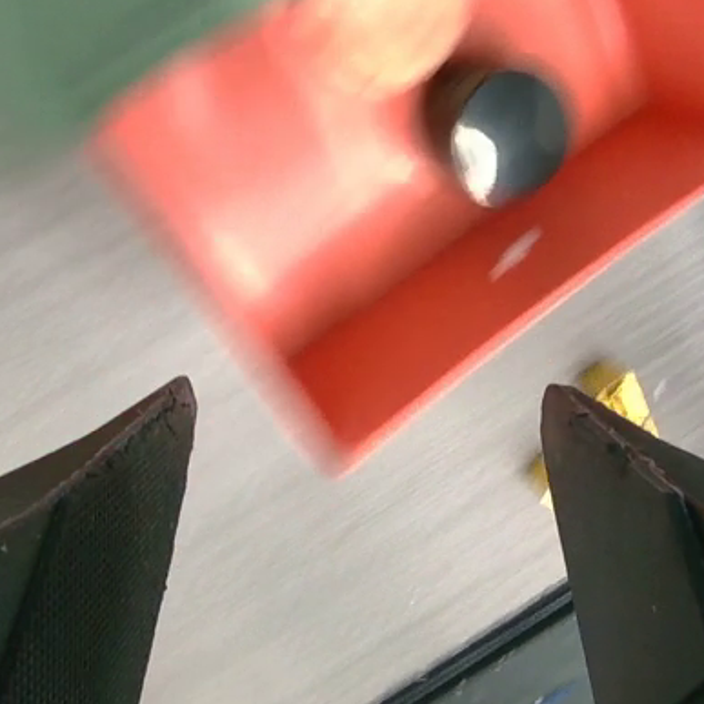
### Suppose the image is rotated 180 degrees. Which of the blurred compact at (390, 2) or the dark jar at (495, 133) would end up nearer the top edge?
The dark jar

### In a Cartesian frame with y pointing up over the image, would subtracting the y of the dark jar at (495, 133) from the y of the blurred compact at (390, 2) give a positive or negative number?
Positive

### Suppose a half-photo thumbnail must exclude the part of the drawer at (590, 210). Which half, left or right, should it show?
Left

